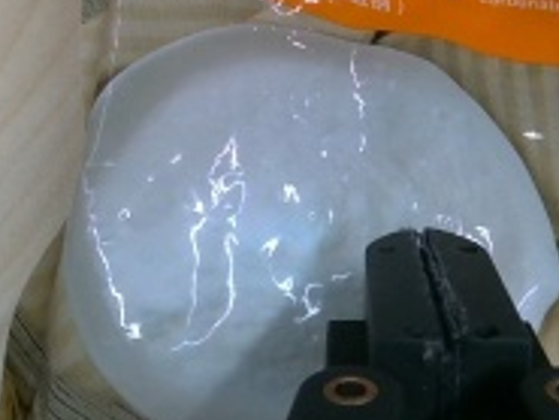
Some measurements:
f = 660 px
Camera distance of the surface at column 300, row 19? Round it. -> 14 centimeters.
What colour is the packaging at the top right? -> Orange with white print
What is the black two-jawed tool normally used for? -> It is used for gripping and picking things up.
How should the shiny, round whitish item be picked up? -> Gently, by pinching its edge
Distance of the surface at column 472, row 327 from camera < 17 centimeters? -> Yes.
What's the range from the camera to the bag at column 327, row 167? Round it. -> 12 centimeters.
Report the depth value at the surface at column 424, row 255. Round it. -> 9 centimeters.
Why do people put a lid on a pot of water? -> It keeps the heat in so the water boils faster.
